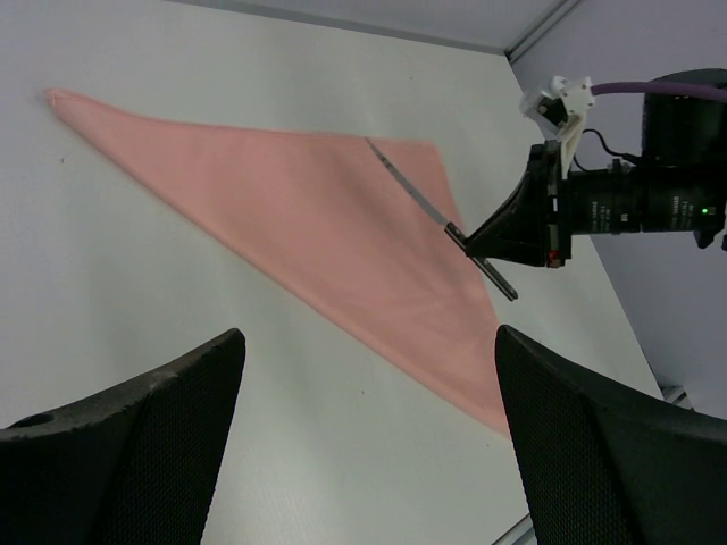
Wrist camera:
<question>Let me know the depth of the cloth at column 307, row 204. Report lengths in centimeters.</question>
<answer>51.6 cm</answer>
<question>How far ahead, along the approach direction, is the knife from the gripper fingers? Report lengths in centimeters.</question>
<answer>25.2 cm</answer>
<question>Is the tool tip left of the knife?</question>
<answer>yes</answer>
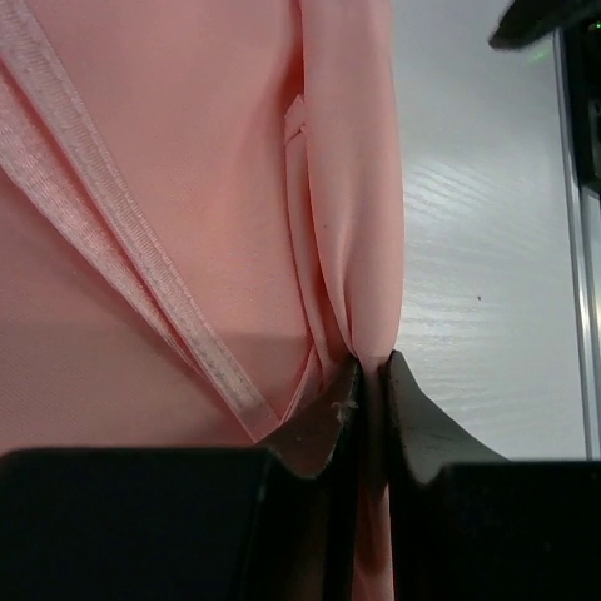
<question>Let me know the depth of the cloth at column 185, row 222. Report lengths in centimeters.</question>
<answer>12.2 cm</answer>
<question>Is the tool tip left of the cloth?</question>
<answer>no</answer>
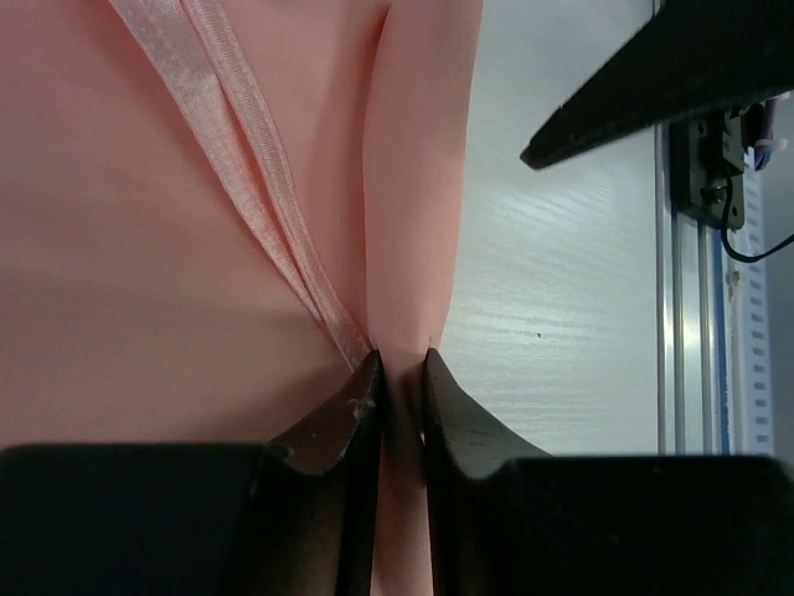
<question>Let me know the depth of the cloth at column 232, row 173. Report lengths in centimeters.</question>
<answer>13.3 cm</answer>
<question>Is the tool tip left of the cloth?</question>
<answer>no</answer>
